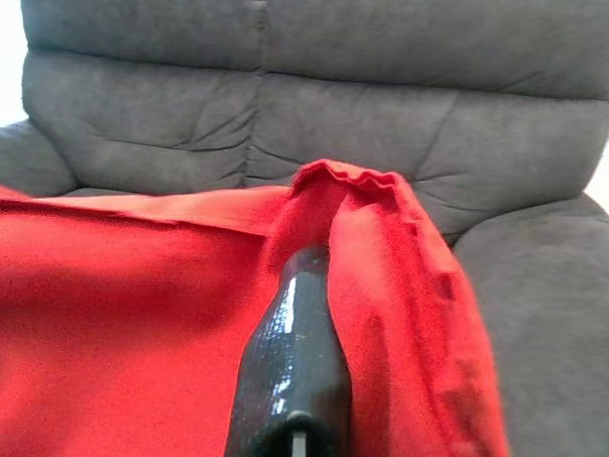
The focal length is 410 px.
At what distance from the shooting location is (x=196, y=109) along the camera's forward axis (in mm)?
940

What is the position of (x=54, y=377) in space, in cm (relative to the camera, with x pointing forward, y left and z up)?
(11.0, 6.7, -4.0)

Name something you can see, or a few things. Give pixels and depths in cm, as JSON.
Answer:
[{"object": "pillow", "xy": [114, 325], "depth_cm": 10.9}]

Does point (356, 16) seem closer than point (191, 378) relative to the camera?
No

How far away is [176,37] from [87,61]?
0.27 metres

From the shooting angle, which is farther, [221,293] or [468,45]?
[468,45]

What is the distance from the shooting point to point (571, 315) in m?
0.51

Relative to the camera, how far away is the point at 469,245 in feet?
2.50

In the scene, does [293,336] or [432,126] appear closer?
[293,336]

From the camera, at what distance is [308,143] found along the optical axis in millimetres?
879

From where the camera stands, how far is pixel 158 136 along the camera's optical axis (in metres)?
0.96

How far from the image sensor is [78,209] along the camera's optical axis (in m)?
0.11

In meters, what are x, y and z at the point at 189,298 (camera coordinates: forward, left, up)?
(0.108, 0.031, -0.018)

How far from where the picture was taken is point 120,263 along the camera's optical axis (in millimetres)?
105

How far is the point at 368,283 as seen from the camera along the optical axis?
0.07 m

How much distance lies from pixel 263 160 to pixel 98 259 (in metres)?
0.84

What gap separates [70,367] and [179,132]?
91.3cm

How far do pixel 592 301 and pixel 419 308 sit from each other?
585mm
